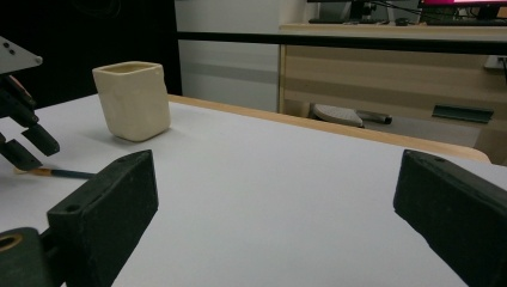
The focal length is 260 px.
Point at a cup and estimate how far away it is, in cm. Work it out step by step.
Location: (129, 80)
Edge pixels: (102, 107), (167, 95)
Apparent span = sqrt((167 - 102)^2 + (107 - 95)^2) = 66 px
Actual span: about 9.6 cm
Depth = focal length * actual span / apparent span = 260 * 9.6 / 66 = 37.8 cm
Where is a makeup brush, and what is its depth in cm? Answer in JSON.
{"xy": [43, 171], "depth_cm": 32.0}
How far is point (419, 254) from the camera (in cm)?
21.0
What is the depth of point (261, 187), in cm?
29.5
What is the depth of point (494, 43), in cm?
80.5
